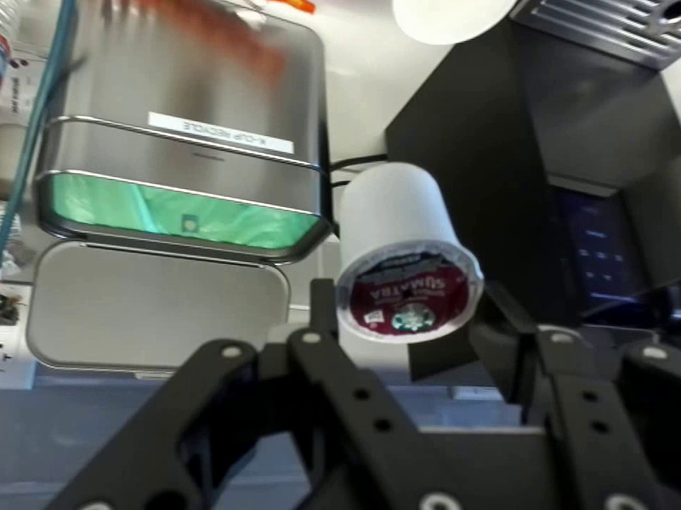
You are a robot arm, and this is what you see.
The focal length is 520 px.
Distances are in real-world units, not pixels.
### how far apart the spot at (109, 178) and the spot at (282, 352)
318 millimeters

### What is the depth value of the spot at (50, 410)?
518 millimeters

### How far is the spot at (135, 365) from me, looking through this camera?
472 millimeters

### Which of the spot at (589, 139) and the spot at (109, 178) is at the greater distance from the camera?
the spot at (589, 139)

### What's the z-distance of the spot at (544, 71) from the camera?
482 millimeters

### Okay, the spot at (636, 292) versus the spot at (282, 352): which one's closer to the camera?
the spot at (282, 352)

